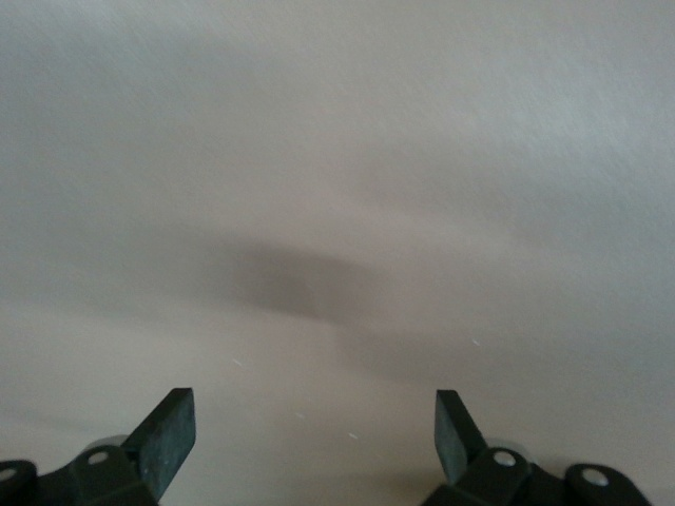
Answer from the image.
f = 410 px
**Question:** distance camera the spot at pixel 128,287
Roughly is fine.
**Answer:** About 22 centimetres from the camera.

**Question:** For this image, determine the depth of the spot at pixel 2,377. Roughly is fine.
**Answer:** 24 centimetres from the camera.

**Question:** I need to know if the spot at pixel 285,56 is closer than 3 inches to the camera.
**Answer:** no

